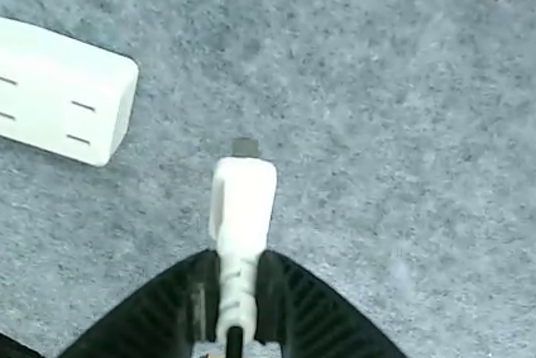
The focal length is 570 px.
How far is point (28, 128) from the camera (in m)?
0.171
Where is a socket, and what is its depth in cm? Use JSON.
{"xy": [37, 91], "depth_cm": 16.5}
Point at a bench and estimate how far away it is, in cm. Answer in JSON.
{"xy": [503, 181], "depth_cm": 19.7}
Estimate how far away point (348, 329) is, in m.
0.103
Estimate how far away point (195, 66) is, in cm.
17.8
